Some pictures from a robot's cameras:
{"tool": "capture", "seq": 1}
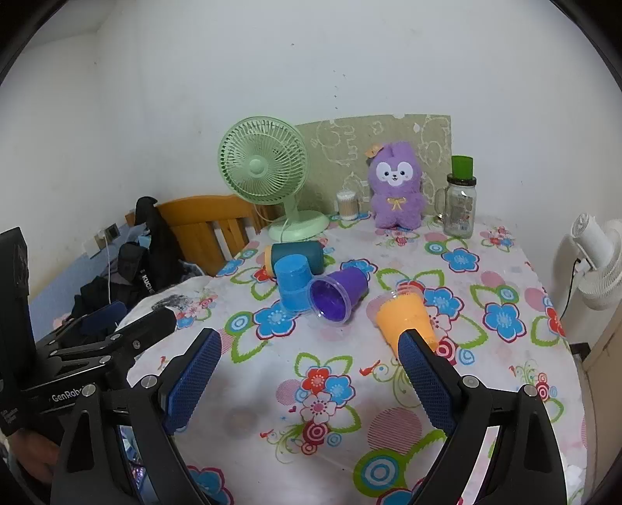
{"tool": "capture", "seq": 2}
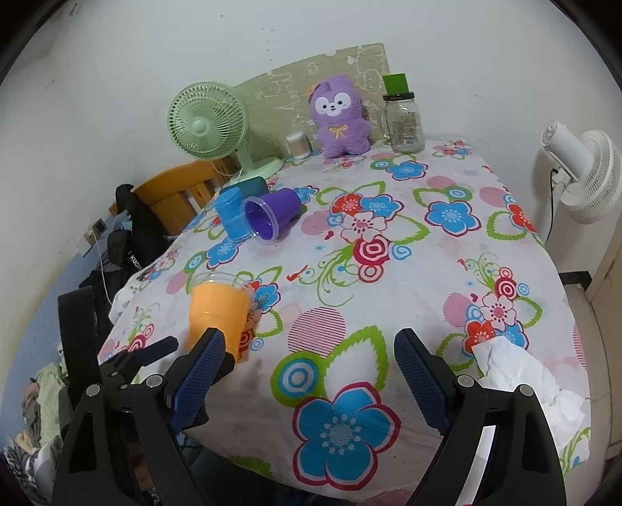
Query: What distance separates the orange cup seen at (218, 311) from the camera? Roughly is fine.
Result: 0.22 m
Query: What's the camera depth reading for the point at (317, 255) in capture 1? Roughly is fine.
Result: 0.44 m
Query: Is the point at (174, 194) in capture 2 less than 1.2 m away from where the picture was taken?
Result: yes
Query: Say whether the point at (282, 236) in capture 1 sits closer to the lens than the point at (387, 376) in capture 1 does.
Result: no
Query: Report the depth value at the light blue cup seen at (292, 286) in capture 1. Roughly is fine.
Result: 0.36 m
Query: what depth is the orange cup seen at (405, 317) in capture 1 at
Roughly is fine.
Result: 0.26 m
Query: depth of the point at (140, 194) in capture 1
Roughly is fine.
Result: 0.98 m
